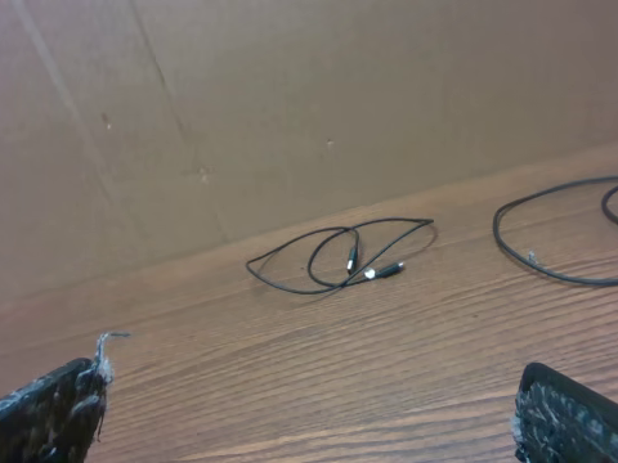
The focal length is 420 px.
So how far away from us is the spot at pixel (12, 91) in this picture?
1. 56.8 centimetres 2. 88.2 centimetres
1

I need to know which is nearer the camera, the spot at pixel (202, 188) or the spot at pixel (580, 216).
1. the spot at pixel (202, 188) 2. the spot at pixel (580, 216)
2

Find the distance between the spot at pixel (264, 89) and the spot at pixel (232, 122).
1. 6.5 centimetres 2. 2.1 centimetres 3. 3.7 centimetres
1

